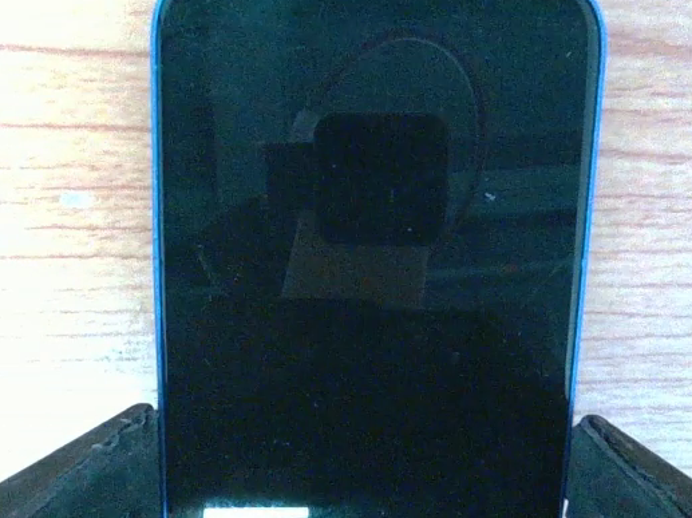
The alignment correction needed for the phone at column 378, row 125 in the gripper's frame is 1 millimeter right and 53 millimeters up.
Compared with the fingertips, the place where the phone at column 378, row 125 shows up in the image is higher.
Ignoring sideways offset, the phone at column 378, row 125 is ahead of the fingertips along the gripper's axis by 11 millimeters.
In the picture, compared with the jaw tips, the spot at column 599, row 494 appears lower.
